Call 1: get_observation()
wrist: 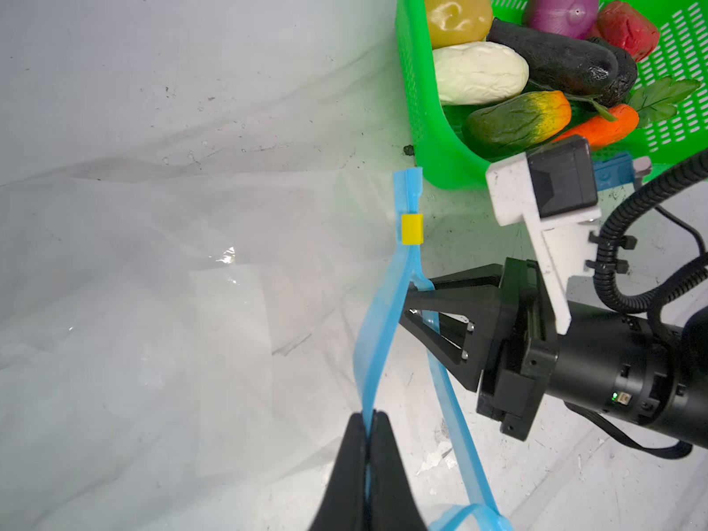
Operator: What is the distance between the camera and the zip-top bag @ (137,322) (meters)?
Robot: 0.232
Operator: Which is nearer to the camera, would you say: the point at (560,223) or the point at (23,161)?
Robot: point at (560,223)
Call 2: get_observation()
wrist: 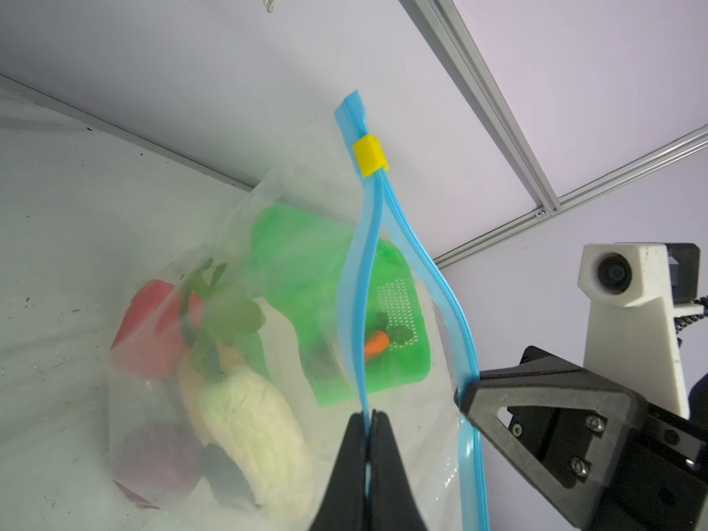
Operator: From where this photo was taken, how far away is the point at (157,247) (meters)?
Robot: 0.400
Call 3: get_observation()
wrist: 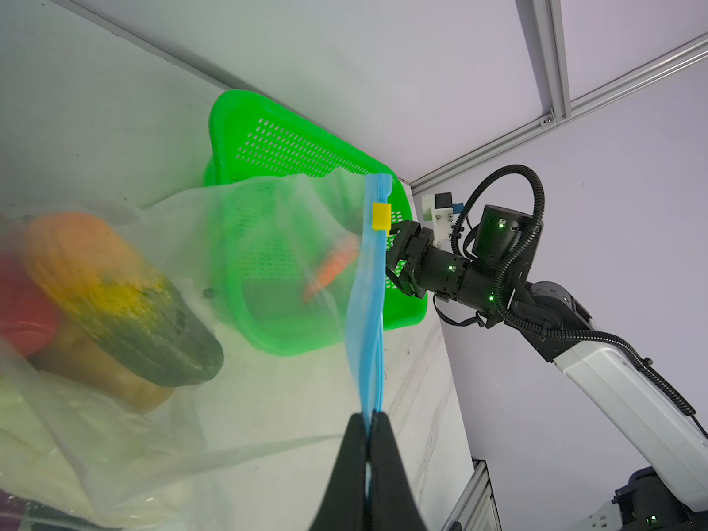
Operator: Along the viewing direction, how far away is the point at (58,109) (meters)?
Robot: 0.280
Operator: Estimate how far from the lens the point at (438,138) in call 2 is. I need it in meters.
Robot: 0.520
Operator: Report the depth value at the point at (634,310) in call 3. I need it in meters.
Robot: 0.590
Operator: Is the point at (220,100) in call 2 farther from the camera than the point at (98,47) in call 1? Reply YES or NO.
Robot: YES
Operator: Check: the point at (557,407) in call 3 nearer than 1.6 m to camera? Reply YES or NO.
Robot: YES
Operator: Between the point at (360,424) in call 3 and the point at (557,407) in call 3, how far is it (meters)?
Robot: 0.798
